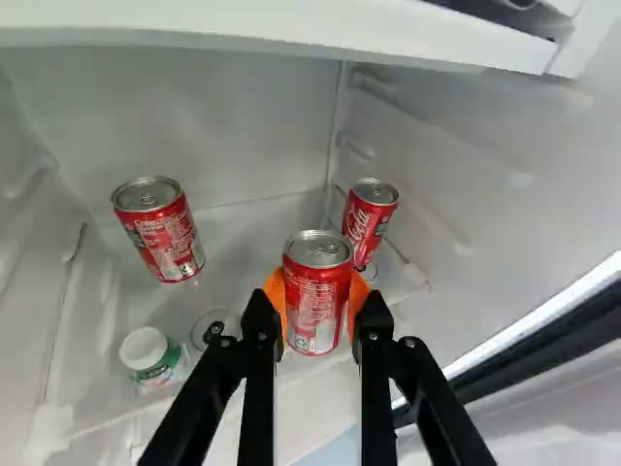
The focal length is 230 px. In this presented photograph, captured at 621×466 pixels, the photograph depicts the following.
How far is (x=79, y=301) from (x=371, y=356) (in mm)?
317

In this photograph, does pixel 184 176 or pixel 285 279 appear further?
pixel 184 176

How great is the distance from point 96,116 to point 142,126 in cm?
4.6

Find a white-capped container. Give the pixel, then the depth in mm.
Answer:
(147, 351), 238 mm

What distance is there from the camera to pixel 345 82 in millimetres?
355

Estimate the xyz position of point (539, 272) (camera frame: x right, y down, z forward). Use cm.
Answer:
(18.8, 2.3, 19.7)

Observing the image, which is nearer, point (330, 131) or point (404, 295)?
point (404, 295)

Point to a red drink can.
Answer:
[316, 276]

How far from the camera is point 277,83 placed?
1.098 feet

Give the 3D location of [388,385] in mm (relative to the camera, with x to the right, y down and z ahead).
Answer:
(30, 62, 103)

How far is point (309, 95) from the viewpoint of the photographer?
36.3cm

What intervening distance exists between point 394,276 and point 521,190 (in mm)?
173

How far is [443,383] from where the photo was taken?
0.104 metres

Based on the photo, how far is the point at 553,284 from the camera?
19.2 cm

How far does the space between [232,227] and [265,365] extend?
351 millimetres

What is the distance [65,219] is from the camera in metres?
0.261

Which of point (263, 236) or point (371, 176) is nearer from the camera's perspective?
point (371, 176)

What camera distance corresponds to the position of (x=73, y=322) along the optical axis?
0.754 feet

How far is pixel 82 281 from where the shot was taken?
0.868 feet
